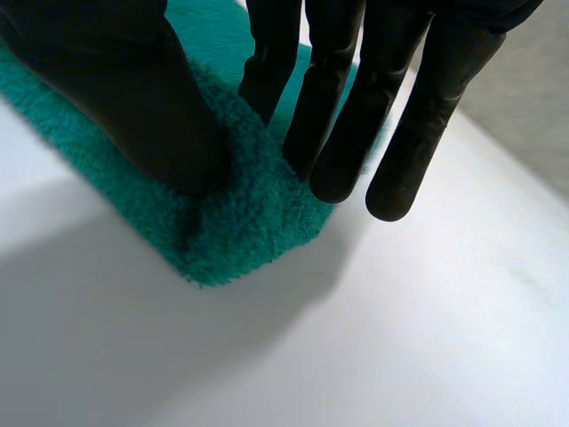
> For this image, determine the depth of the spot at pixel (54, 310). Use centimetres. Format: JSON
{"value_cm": 9.6}
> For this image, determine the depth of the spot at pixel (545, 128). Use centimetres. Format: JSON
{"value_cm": 52.8}
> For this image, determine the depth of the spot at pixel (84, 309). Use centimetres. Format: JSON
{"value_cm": 9.8}
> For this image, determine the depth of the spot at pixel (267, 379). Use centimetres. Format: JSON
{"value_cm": 10.8}
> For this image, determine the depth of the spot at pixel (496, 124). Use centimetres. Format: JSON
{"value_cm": 56.0}
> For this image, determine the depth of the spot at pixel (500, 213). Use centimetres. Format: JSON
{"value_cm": 31.9}
